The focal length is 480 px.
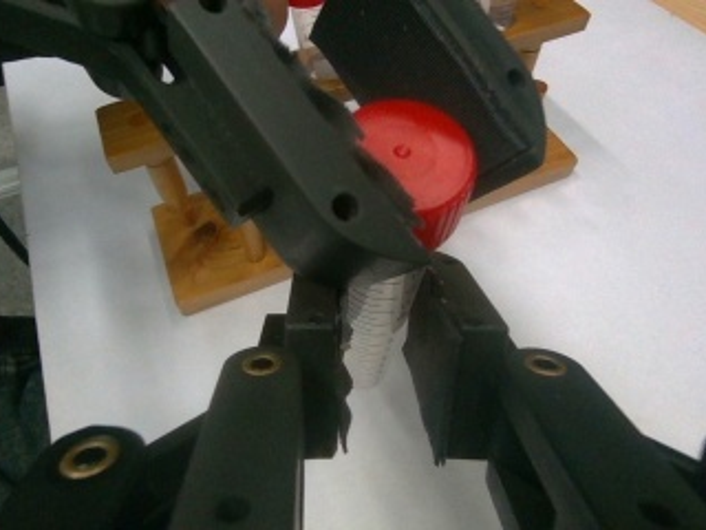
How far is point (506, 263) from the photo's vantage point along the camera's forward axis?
10.33 inches

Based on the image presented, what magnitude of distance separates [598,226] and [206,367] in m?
0.226

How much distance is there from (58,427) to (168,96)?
8.28 inches

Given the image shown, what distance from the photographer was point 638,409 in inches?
8.65

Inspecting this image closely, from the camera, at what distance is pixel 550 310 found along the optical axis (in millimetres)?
247

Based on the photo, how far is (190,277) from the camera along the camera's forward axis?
23.8cm

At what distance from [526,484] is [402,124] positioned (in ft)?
0.182

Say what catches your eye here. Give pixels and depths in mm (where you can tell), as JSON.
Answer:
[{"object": "wooden stand", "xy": [201, 255], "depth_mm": 245}, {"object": "clear tube", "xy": [376, 327]}]

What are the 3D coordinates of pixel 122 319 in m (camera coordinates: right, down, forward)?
(-0.119, 0.028, 0.241)

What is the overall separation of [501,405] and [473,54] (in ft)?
0.171

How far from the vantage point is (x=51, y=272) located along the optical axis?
25.6 cm

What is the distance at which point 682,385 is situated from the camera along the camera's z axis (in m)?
0.227

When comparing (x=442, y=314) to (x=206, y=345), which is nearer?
(x=442, y=314)

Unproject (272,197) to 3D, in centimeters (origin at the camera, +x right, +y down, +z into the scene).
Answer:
(-1.0, -0.8, 6.0)

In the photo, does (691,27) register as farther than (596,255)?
Yes

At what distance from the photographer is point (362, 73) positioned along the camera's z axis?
81mm

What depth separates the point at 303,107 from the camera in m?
0.054

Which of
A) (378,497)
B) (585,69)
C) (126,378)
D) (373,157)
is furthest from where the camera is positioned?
(585,69)
